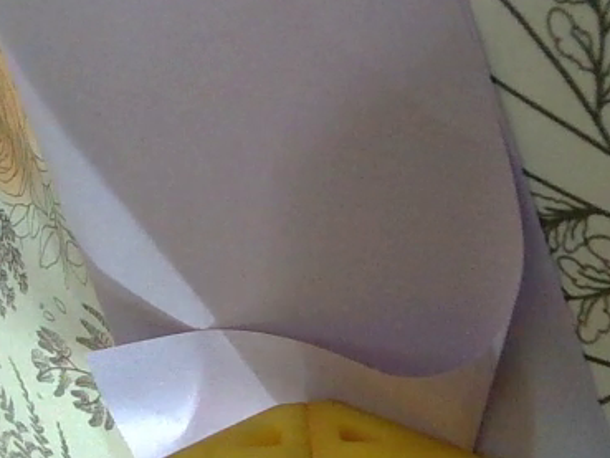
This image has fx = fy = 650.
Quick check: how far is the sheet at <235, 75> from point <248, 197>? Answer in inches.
~0.7 inches
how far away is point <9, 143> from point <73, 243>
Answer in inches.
~1.2 inches
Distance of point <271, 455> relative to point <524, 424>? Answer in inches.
~1.1 inches
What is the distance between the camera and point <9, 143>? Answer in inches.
~5.7 inches
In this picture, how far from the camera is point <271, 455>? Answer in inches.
~3.0 inches
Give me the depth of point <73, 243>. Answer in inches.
~5.4 inches
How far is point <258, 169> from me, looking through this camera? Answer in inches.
~3.4 inches
